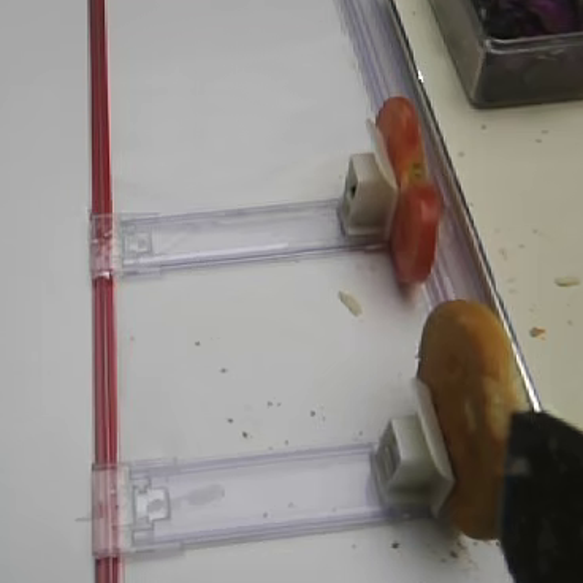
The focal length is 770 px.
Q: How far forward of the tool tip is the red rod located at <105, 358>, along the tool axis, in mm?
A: 233 mm
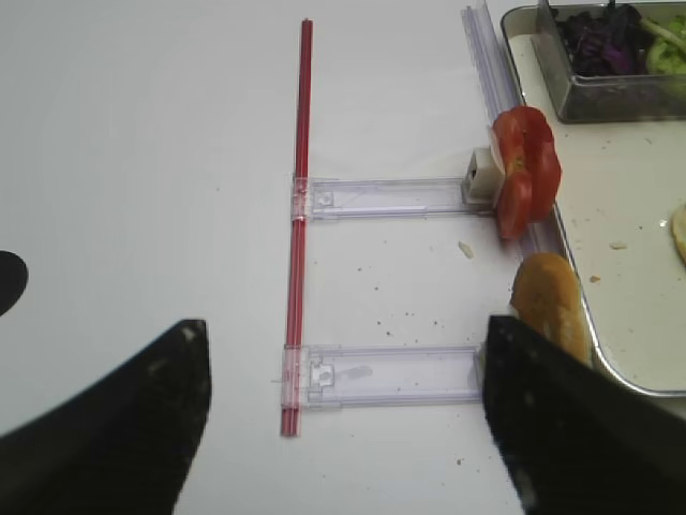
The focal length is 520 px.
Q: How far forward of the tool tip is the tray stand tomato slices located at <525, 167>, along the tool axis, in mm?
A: 240 mm
